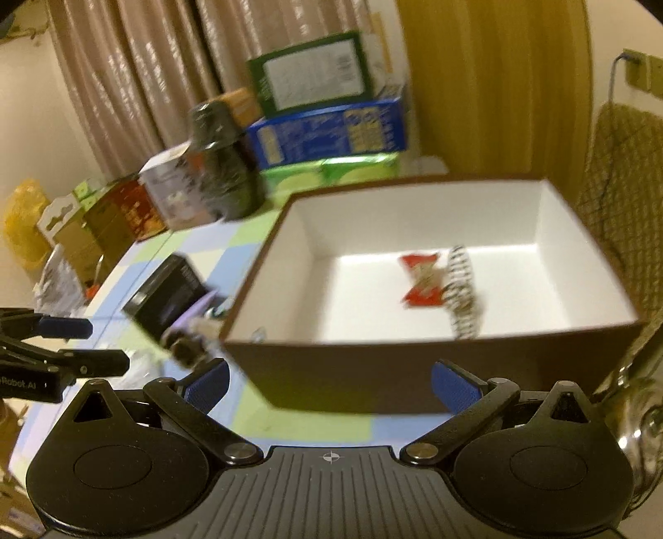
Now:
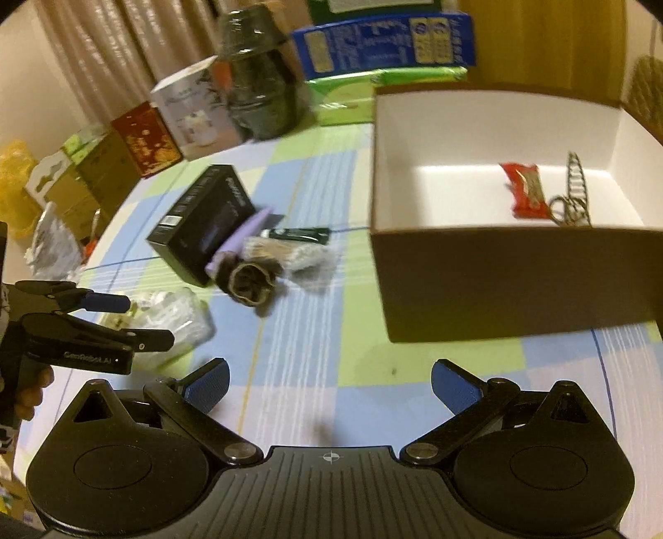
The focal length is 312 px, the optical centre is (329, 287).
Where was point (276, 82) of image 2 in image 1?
[238, 172]
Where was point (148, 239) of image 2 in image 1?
[123, 310]
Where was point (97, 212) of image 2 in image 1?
[101, 259]
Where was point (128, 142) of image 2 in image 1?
[123, 211]
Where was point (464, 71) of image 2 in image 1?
[394, 156]
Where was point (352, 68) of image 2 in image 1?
[298, 159]
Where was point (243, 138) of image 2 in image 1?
[215, 217]
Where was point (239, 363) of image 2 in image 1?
hidden
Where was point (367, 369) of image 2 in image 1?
[251, 424]
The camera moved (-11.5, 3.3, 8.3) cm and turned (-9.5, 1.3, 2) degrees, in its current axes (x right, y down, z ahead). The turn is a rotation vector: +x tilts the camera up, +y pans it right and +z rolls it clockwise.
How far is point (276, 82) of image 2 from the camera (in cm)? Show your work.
Match in image 1: (238, 172)
Lens distortion: too large to triangulate
Estimated depth: about 43.9 cm
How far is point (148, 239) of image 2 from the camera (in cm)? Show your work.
Match in image 1: (123, 310)
Lens distortion: too large to triangulate
Estimated depth: about 29.2 cm
